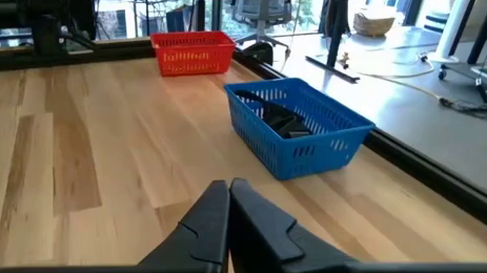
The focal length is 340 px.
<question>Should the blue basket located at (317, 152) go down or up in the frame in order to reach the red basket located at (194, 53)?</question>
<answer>up</answer>
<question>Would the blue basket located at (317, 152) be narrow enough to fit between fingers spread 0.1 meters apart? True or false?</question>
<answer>false</answer>
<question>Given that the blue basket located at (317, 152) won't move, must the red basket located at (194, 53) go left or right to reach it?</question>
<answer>right</answer>
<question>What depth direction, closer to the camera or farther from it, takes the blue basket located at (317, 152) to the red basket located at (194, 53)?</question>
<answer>farther</answer>
